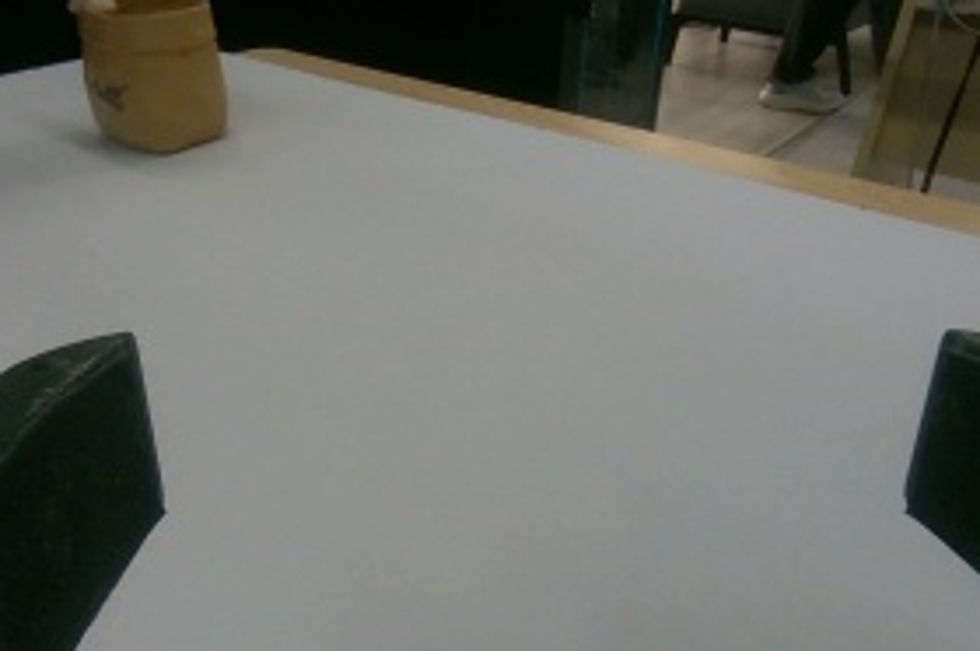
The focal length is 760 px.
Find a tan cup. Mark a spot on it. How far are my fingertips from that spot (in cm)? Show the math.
Where the fingertips would meet: at (538, 422), depth ≈ 11.2 cm
Tan cup: at (152, 61), depth ≈ 42.0 cm
Forward = object depth - fingertip depth = 42.0 - 11.2 = 30.8 cm
Right of the fingertips ≈ -19.0 cm
Down from the fingertips ≈ -18.2 cm
Total distance = √(forward² + right² + down²) = √(30.8² + (-19.0)² + (-18.2)²) = 40.5 cm
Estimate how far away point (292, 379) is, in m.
0.271
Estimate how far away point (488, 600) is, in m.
0.193
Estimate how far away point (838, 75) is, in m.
3.343
